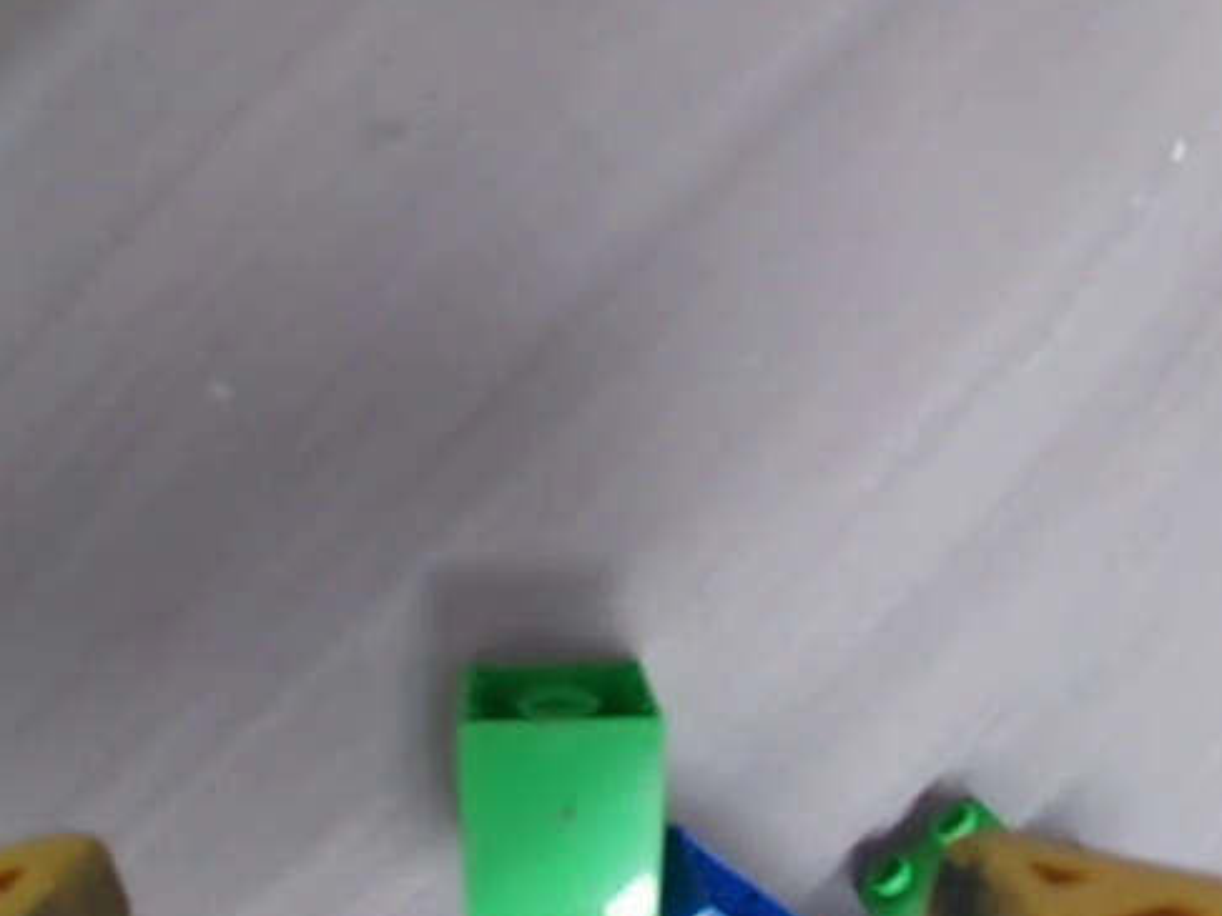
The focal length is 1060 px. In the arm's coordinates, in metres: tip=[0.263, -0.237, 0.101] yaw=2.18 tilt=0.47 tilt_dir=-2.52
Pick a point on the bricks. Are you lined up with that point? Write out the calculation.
Bricks: pixel (558, 799)
Going straight down, the gripper lands at: (518, 720)
Gap right in the image ≈ 0.006 m
Gap up in the image ≈ -0.013 m
Image right, in the arm's axes = (cos(yaw), sin(yaw)) = (cos(2.18), sin(2.18)) = (-0.572, 0.820)
Image up, in the arm's axes = (-sin(yaw), cos(yaw)) = (-0.820, -0.572)
Move = gap right × image right + gap up × image up = 0.006 × (-0.572, 0.820) + (-0.013) × (-0.820, -0.572) = (0.007, 0.012) m
New position = tip + move = (0.263, -0.237) + (0.007, 0.012) = (0.270, -0.225) m
Distance to move = √(0.007² + 0.012²) = 0.014 m
Lined up (within 0.02 m)? 0.014 < 0.02, so yes
